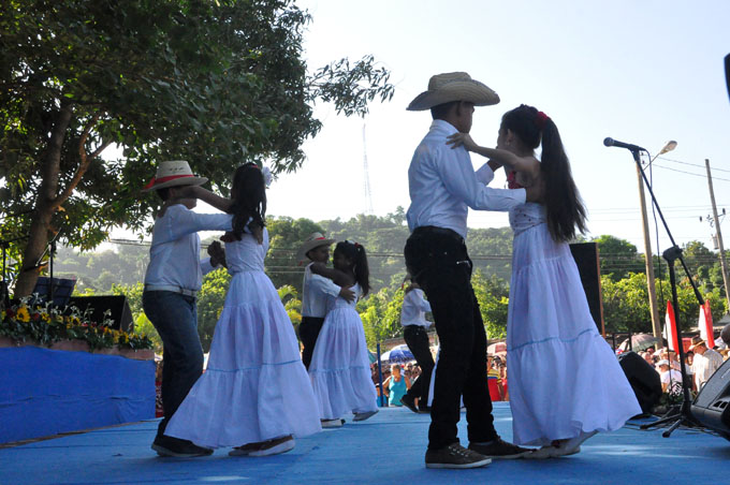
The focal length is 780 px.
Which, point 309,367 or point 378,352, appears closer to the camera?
point 309,367

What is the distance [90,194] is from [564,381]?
13.1 m

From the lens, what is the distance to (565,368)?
3738 millimetres

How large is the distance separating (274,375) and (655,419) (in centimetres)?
387

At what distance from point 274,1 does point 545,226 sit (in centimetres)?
1163

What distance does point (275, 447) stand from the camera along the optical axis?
461cm

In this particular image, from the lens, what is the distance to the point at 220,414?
15.0ft

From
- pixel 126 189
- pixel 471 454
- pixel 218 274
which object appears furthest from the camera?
pixel 218 274

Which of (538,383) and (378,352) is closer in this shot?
(538,383)

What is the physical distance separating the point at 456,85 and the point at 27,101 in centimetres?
960

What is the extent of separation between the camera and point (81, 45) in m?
7.65

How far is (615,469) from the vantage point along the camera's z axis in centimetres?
333

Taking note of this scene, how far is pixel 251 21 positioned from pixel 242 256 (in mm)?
10431

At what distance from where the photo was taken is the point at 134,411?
33.7ft

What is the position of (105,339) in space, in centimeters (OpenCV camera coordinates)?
(-303, 114, 916)

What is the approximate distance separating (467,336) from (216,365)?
67.3 inches

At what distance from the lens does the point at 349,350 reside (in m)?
7.94

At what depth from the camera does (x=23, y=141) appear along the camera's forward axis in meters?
13.0

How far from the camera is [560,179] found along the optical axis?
3.98 metres

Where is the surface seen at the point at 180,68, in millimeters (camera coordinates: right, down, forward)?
(-1900, -1801, 8094)

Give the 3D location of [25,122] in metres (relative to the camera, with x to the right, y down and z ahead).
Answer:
(-5.65, -1.99, 13.05)

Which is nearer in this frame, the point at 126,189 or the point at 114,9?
the point at 114,9

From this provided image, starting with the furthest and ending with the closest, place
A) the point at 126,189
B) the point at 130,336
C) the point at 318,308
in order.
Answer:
the point at 126,189, the point at 130,336, the point at 318,308
